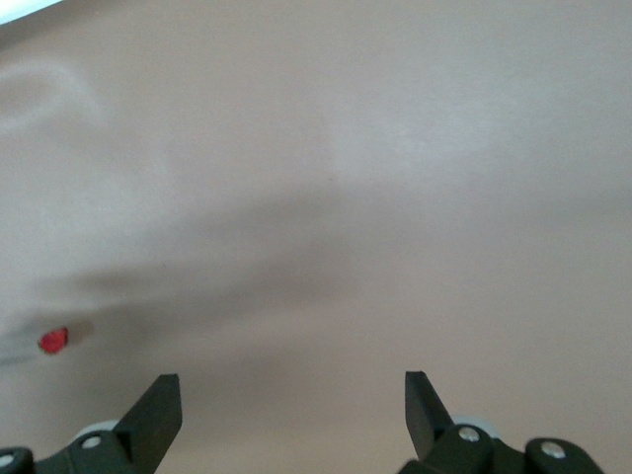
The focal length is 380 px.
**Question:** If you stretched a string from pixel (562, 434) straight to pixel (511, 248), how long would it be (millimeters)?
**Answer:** 262 millimeters

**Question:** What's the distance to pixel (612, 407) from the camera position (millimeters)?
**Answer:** 481 millimeters

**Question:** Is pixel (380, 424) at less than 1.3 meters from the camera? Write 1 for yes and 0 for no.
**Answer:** 1

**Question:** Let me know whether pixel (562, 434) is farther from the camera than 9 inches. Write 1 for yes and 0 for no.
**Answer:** 1

